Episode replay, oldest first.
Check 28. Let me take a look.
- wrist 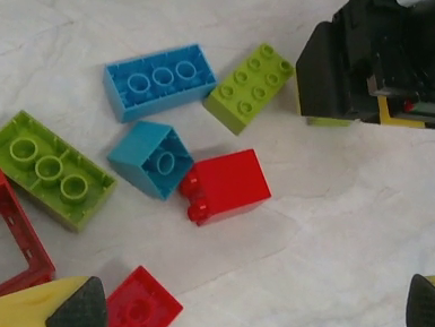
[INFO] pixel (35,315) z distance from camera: 8 centimeters
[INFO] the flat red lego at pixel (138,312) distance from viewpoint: 23 centimeters
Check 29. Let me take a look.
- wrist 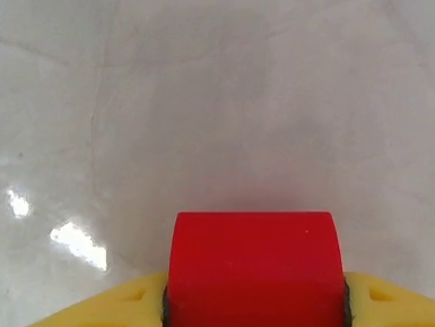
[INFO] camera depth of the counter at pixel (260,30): 10 centimeters
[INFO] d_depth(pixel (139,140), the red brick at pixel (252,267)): 2 centimeters
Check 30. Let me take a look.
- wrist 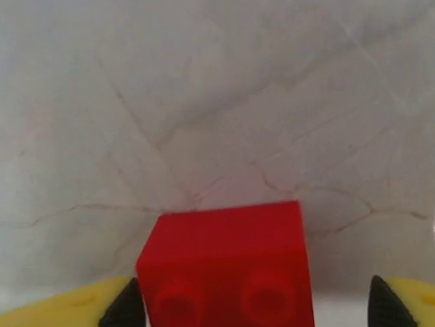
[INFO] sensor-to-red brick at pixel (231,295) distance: 8 centimeters
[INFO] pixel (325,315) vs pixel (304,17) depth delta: 2 centimeters
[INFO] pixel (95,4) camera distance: 9 centimeters
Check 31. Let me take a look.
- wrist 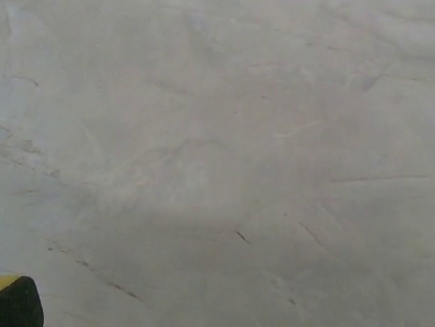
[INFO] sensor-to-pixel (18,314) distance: 9 centimeters
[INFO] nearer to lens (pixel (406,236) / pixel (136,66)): pixel (406,236)
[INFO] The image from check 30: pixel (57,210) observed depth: 10 centimeters
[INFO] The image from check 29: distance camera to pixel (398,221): 11 centimeters
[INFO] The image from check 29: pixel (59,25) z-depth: 9 centimeters
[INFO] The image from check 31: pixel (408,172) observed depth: 16 centimeters
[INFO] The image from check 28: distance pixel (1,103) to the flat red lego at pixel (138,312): 14 centimeters
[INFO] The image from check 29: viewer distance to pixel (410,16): 10 centimeters
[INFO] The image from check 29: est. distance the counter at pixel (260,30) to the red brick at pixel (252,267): 5 centimeters
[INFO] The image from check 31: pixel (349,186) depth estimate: 16 centimeters
